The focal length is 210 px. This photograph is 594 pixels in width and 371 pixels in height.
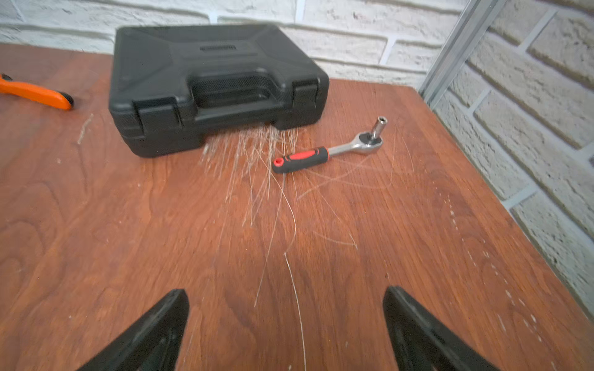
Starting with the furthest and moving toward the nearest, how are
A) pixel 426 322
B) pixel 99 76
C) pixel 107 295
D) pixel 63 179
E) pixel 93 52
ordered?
1. pixel 93 52
2. pixel 99 76
3. pixel 63 179
4. pixel 107 295
5. pixel 426 322

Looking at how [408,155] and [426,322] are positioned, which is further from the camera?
[408,155]

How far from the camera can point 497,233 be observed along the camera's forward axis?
0.714 feet

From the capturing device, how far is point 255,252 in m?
0.17

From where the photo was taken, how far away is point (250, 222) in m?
0.19

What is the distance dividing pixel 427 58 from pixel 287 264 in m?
0.47

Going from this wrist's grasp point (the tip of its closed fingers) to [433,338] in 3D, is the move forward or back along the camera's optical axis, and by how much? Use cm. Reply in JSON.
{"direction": "back", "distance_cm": 2.7}

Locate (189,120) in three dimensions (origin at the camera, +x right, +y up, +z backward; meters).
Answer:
(-0.102, 0.059, -0.210)

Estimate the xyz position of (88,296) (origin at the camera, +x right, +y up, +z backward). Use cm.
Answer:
(-14.0, -7.3, -14.4)

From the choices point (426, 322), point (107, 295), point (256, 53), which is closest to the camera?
point (426, 322)

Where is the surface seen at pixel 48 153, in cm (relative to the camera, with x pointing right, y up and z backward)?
(-25.4, 3.0, -21.7)

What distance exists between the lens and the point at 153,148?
0.707 feet

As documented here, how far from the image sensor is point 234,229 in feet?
0.60

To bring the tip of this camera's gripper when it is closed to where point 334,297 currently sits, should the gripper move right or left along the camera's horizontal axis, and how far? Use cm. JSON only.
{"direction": "right", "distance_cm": 3.3}

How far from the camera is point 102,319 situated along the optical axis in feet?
0.45

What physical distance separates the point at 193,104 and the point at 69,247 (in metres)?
0.15

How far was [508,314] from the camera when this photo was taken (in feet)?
0.56

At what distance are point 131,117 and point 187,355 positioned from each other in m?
0.18

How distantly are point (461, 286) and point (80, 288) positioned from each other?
298 mm

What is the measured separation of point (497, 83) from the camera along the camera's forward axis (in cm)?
32.8

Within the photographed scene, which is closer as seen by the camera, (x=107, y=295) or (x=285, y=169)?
(x=107, y=295)

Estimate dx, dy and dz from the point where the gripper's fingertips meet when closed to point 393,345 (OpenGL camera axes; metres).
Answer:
(0.041, -0.010, 0.012)

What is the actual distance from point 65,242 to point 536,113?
0.54 meters

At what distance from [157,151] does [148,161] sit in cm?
1.5

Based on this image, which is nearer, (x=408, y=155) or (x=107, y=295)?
(x=107, y=295)

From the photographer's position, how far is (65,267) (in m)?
0.15

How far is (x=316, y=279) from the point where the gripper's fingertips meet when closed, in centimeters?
7.6
